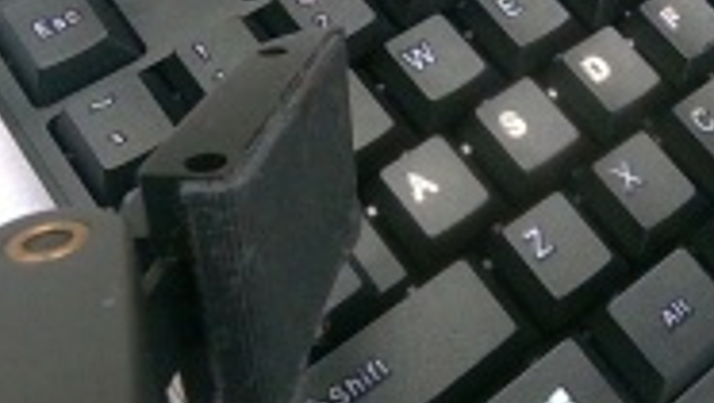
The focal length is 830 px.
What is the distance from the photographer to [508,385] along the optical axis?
119 mm

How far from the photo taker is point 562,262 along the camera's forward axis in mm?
125

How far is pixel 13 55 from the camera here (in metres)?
0.146

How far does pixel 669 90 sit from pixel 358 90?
5.4cm

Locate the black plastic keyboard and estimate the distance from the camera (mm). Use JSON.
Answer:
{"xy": [639, 32], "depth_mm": 143}

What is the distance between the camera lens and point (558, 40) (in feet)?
0.468

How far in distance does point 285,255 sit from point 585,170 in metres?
0.063

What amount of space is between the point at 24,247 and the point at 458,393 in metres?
0.064

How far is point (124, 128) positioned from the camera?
138 millimetres

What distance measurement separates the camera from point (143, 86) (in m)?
0.141

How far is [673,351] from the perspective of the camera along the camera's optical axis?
119mm

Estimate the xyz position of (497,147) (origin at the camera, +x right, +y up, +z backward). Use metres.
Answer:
(0.023, 0.009, -0.133)

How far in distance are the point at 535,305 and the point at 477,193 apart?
0.020 metres

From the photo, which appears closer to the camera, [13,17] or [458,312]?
[458,312]

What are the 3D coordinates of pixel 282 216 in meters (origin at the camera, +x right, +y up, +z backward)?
(-0.007, -0.001, -0.087)

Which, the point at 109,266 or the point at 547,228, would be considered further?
the point at 547,228

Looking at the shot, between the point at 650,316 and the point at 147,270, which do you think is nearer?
the point at 147,270

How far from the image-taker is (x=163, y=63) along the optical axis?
0.147m
